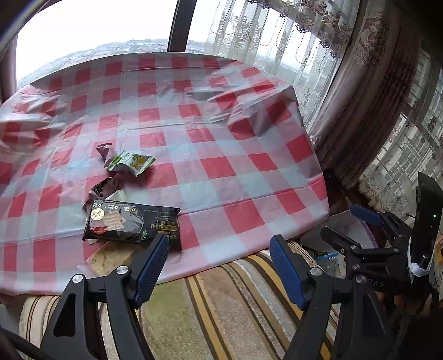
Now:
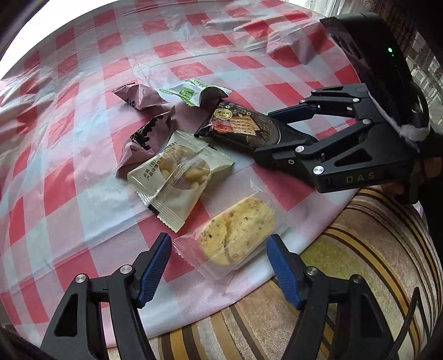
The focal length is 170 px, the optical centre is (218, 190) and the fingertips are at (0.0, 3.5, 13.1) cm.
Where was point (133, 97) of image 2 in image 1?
[105, 156]
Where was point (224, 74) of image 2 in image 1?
[173, 146]
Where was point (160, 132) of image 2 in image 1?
[110, 187]
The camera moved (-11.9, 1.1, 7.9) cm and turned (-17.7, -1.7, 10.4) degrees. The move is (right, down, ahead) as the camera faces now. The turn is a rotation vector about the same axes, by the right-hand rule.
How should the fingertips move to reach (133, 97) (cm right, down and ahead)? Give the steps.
In image 1: (105, 156)
Lens distortion: too large to triangulate
Estimated depth: about 17.4 cm
Right of the camera: about -10.8 cm
Down from the camera: about -11.8 cm
Offset = (right, down, depth) - fingertips = (-10.8, -11.8, 17.4) - (0.0, 3.5, 13.1) = (-10.8, -15.3, 4.3) cm
Between the fingers? no
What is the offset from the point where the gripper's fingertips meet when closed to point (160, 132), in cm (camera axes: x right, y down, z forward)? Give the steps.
In image 1: (110, 187)
Lens distortion: too large to triangulate
Estimated depth: about 14.7 cm
Right of the camera: about -5.5 cm
Down from the camera: about -5.5 cm
Offset = (right, down, depth) - fingertips = (-5.5, -5.5, 14.7) - (0.0, 3.5, 13.1) = (-5.5, -9.0, 1.6) cm
Between the fingers? no
